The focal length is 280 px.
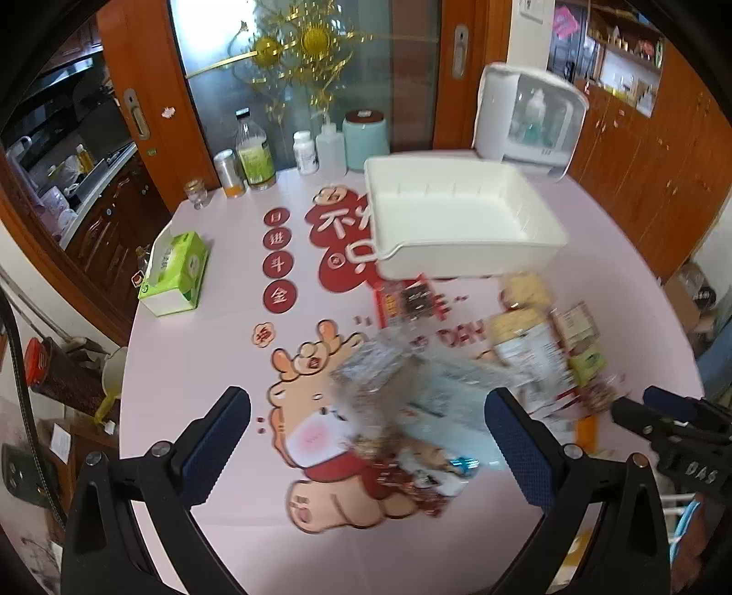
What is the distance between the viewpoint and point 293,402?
12.95 inches

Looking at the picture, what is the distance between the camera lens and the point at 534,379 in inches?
11.13

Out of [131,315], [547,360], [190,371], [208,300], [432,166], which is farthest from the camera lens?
[131,315]

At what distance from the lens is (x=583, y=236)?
48.6 cm

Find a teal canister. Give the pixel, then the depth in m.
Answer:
[366, 137], 0.532 m

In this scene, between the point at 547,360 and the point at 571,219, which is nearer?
the point at 547,360

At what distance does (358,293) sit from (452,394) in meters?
0.20

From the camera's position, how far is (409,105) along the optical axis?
59.5 cm

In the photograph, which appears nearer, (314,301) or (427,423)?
(427,423)

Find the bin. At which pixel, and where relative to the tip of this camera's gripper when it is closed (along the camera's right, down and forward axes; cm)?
(458,215), offset (18.6, -22.0, 37.9)

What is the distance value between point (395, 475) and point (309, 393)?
0.474ft

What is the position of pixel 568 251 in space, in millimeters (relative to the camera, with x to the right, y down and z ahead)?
(423, -122, 459)

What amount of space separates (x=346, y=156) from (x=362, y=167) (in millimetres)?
46

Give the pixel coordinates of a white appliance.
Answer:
[526, 124]

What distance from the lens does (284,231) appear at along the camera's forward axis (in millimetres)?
502

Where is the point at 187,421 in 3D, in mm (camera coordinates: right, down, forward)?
(-243, 154, 312)

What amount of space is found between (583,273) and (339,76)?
684 mm

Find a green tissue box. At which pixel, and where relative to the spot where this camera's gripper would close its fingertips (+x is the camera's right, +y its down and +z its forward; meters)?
(176, 273), offset (-0.295, -0.093, 0.241)

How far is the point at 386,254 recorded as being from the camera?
0.37 metres

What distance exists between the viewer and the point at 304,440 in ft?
1.00

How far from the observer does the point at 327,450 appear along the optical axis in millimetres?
297
